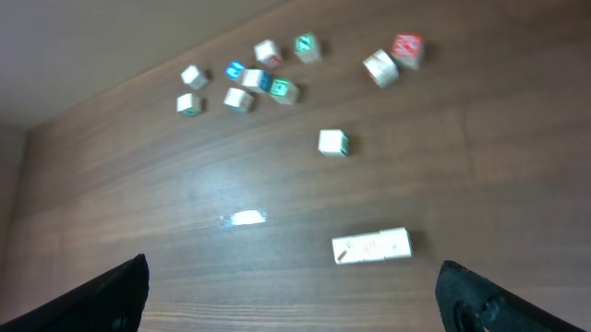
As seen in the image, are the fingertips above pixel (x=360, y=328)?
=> yes
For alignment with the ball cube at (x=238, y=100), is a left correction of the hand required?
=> yes
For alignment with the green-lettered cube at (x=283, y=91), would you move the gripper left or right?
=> left
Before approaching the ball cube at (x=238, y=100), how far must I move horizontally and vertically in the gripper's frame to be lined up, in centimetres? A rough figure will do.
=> left by 9 centimetres and down by 4 centimetres
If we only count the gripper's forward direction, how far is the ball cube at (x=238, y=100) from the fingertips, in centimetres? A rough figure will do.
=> 43 centimetres
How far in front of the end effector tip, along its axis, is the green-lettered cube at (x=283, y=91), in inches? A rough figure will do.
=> 16 inches
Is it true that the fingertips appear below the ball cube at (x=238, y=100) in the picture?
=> yes
